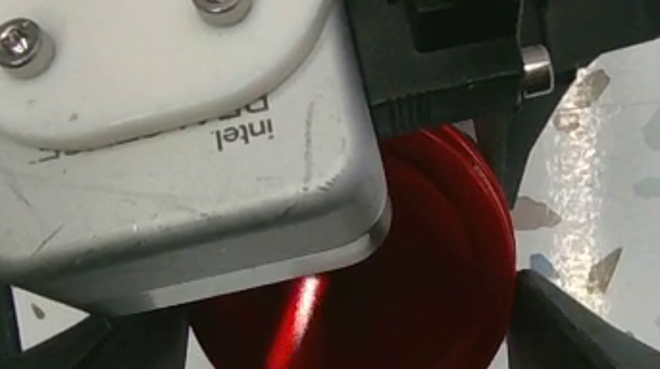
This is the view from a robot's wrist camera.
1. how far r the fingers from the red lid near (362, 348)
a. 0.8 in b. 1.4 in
a.
